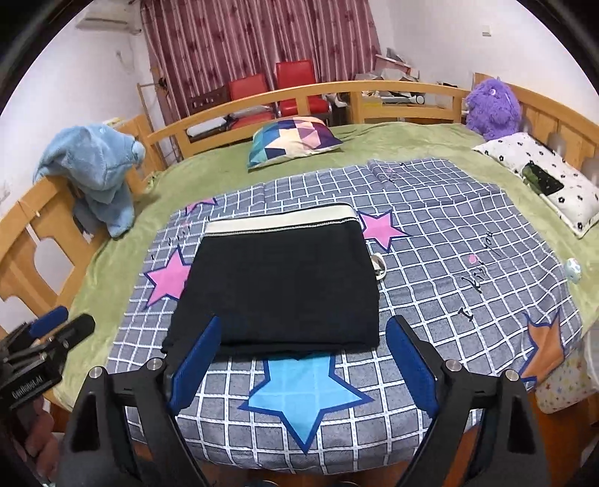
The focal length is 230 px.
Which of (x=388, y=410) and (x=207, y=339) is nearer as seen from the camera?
(x=207, y=339)

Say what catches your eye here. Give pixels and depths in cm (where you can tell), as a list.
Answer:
- white pillow [543, 180]
- black pants [284, 284]: 34.9 cm
- purple plush toy [490, 105]

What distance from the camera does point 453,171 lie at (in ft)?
2.010

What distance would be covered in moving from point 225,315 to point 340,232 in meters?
0.228

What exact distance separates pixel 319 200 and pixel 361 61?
2.338m

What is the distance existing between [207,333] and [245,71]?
2.535 m

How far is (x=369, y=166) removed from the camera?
26.61 inches

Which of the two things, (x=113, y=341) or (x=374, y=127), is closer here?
(x=113, y=341)

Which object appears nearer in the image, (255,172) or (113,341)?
(113,341)

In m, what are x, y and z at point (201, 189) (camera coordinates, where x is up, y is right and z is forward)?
(0.251, -0.391, 0.795)

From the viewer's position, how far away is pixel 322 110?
1639mm

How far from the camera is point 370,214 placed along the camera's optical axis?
0.506 m

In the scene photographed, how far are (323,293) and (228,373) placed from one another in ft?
0.606

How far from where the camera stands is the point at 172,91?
5.640 ft

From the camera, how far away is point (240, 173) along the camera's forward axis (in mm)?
824

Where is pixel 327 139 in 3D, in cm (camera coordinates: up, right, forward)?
(44.3, 9.1, 80.7)

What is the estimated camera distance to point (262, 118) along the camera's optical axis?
1.643 m

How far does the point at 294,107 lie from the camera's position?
160.9 centimetres
